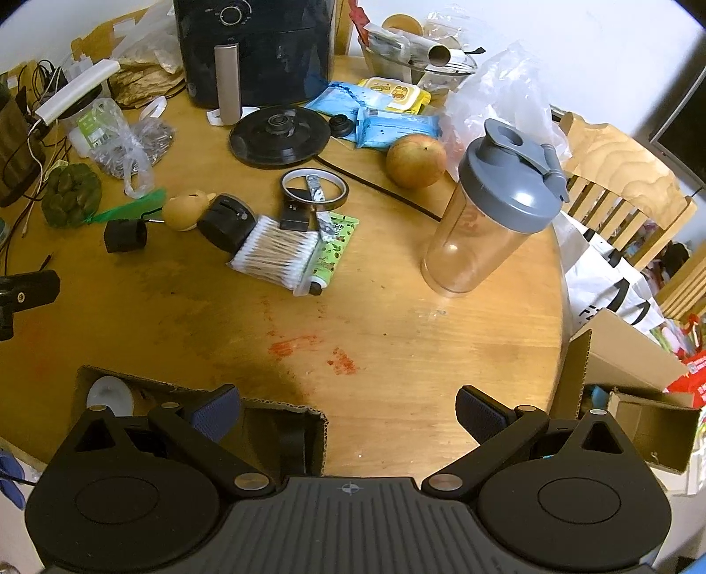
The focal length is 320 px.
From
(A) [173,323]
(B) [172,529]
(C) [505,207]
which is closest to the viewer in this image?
(B) [172,529]

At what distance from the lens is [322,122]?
1.469 ft

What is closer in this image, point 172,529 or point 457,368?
point 172,529

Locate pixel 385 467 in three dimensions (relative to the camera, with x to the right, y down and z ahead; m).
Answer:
(0.035, 0.155, 0.296)

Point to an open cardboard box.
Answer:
(316, 434)

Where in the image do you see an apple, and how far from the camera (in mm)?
(416,160), 378 mm

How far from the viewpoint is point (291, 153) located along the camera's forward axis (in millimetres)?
415

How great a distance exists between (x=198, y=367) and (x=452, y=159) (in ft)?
1.373

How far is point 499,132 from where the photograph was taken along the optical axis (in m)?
0.197

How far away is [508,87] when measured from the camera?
367mm

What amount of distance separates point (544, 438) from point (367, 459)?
0.252 metres

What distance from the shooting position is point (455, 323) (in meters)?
0.360

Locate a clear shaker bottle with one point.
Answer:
[490, 212]

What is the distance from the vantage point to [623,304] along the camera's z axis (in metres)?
0.475

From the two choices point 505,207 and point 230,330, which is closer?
point 505,207

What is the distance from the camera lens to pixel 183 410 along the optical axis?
0.279ft

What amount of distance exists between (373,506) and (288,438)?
0.247 m

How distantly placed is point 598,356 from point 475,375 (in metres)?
0.329

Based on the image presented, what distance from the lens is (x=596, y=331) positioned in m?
0.425

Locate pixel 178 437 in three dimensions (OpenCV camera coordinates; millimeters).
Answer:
(-42, 31, 68)
